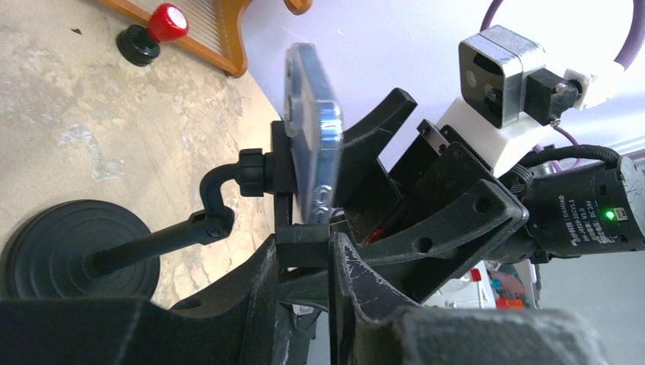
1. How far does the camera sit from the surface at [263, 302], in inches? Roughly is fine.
3 in
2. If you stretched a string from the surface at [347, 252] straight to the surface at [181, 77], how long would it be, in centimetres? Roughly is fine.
41 cm
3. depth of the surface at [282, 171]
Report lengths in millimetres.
161 mm
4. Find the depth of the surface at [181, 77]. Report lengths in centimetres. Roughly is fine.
44 cm
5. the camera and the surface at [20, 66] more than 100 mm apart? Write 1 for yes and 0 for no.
1
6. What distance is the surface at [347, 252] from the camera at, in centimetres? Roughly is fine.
12 cm
